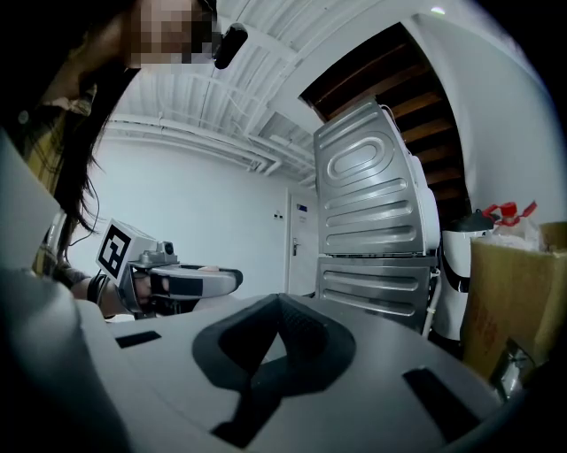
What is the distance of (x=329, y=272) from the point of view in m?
0.605

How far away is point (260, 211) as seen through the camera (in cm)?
208.0

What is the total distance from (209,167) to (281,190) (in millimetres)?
1243

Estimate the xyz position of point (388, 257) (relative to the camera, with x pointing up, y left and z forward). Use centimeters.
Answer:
(-10.8, -38.8, 40.4)

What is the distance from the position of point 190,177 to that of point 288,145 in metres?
1.405

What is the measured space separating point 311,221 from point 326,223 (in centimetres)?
202.6

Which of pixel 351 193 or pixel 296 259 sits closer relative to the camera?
pixel 351 193

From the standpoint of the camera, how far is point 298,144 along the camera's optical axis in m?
1.714

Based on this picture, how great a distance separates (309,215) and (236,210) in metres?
1.436

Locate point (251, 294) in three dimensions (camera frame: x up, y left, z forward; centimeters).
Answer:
(-96.7, 44.1, 181.8)

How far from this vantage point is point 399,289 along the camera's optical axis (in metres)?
0.351

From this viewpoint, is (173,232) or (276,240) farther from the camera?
(276,240)

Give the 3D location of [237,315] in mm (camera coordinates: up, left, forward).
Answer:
(-53, 26, 71)

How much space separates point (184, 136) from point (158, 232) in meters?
1.236

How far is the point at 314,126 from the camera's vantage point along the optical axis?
133.5cm

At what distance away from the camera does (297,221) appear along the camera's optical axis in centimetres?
245.2

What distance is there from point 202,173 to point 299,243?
6.368ft

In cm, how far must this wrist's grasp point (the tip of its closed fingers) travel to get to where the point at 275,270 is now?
207.7

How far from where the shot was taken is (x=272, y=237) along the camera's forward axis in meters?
2.135

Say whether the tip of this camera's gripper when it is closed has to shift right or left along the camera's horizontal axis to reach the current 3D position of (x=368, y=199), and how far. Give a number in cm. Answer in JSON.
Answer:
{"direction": "right", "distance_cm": 37.0}

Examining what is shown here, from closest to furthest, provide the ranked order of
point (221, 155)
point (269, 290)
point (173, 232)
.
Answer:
point (173, 232)
point (221, 155)
point (269, 290)

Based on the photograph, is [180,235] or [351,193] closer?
[351,193]

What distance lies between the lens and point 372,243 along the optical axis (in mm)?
460

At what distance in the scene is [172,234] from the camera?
1.366 meters

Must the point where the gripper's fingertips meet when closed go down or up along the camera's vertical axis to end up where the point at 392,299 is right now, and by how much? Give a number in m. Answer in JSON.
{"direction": "down", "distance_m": 0.201}

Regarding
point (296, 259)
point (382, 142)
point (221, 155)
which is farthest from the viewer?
point (296, 259)

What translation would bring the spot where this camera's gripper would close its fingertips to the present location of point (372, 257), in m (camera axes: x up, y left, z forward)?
(-0.062, -0.360, 0.347)
